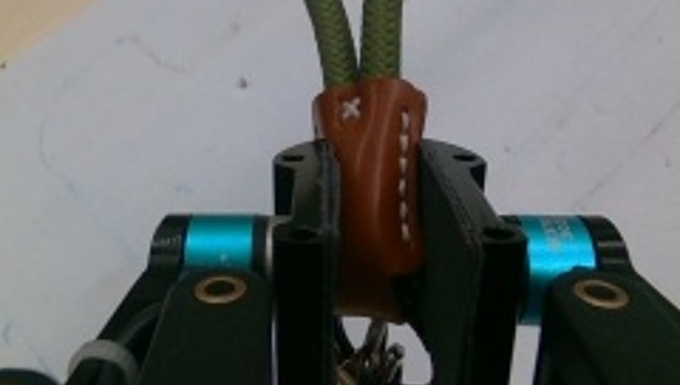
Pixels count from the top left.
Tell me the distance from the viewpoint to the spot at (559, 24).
roughly 30.6 cm
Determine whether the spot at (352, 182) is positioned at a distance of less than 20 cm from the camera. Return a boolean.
true
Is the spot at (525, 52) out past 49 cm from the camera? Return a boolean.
false
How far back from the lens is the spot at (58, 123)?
roughly 29.0 cm
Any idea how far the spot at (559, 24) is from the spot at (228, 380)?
roughly 29.3 cm
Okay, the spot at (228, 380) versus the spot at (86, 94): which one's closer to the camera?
the spot at (228, 380)
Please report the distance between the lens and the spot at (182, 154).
roughly 28.4 cm
